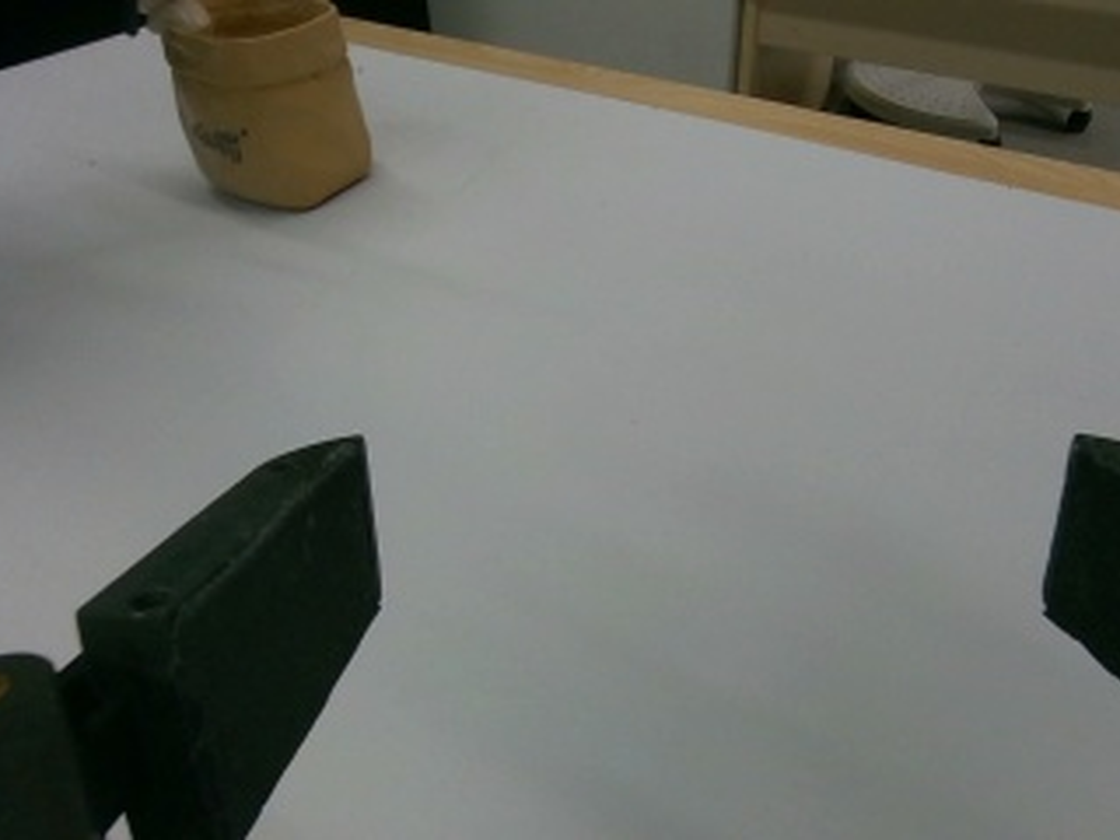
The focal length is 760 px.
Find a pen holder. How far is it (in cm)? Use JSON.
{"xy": [264, 78], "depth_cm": 31.4}
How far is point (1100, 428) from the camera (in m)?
0.248
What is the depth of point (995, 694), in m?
0.181
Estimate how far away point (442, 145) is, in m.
0.409
